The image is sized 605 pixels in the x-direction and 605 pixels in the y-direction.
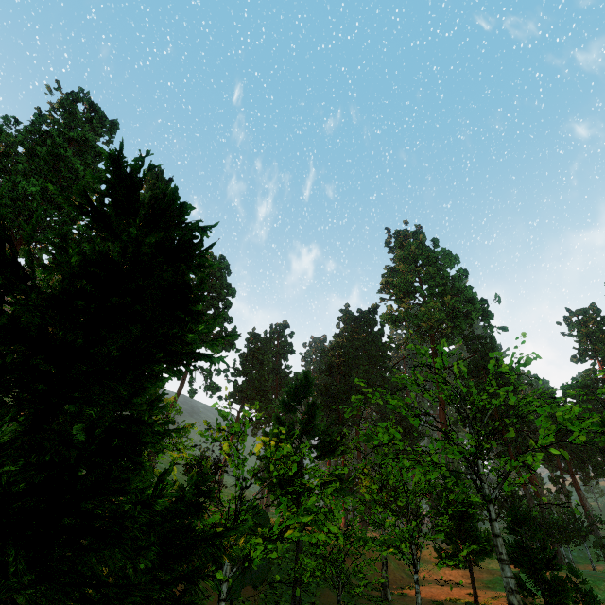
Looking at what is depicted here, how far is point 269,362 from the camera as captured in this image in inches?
1902

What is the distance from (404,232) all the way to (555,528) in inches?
1925

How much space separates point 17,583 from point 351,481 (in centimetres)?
2140

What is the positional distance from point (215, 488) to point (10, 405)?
8.32ft

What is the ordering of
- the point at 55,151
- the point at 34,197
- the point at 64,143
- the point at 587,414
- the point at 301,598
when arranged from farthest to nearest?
the point at 64,143, the point at 55,151, the point at 34,197, the point at 301,598, the point at 587,414

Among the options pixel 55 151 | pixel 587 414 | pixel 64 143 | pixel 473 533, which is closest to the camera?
pixel 587 414

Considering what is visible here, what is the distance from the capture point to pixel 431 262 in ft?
186

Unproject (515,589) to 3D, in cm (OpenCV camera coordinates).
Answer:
(851, 1145, 1207)

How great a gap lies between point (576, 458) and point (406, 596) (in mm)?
41652

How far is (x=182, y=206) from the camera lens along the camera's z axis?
16.5 feet

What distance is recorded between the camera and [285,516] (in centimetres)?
737

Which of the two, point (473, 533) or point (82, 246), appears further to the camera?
point (82, 246)

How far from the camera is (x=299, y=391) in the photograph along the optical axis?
22.9 metres

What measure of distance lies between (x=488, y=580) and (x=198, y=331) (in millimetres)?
40698

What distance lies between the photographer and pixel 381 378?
182 feet

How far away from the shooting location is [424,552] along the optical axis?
33594 mm

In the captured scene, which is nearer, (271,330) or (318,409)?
(318,409)

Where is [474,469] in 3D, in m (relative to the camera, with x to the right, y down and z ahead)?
(7.70, 7.48, 13.57)

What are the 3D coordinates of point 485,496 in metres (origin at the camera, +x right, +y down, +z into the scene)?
(8.45, 8.97, 13.97)

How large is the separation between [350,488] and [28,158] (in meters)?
70.7

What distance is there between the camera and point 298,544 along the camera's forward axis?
18781 mm

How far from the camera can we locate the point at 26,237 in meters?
3.16

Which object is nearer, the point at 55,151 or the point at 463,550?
the point at 463,550
